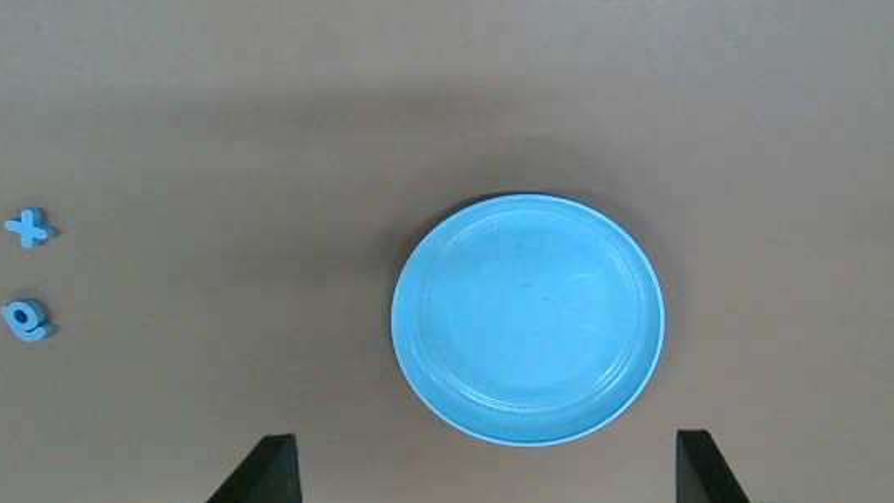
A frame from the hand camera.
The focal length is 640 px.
How far would the fingers have to move in a straight line to touch the blue plate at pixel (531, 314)? A rough figure will do. Reply in plain English.
=> roughly 13 inches
